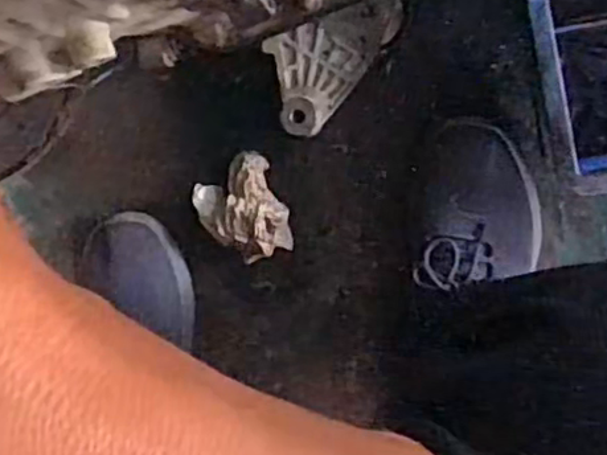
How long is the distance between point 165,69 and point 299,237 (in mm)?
182

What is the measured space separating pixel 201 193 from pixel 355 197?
0.424 ft

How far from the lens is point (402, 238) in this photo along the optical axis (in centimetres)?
64.3

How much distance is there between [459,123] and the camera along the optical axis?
612 mm

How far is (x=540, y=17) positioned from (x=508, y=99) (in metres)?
0.102

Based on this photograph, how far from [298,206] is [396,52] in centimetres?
15.8

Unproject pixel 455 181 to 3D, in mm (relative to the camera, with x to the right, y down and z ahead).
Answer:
(121, -36, 613)

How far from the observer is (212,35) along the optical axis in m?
0.528

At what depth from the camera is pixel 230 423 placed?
0.153m

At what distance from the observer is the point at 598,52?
0.584 meters

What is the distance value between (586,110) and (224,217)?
1.012 feet

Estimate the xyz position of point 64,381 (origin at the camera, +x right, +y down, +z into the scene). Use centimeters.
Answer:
(-4.0, 2.5, 14.0)

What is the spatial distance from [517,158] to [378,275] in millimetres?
151

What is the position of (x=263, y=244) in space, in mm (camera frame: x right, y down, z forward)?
(-31, 12, 649)

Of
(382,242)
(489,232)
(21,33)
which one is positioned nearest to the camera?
(21,33)

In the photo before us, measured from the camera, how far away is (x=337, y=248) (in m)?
0.671

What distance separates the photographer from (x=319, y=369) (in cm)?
68.4

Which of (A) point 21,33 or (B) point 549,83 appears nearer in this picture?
(A) point 21,33

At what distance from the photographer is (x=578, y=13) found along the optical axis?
0.573m

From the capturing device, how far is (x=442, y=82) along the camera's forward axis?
61.7 centimetres

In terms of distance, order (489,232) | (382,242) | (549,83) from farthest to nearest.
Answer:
(382,242), (489,232), (549,83)

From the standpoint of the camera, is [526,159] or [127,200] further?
[127,200]

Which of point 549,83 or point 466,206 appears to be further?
point 466,206
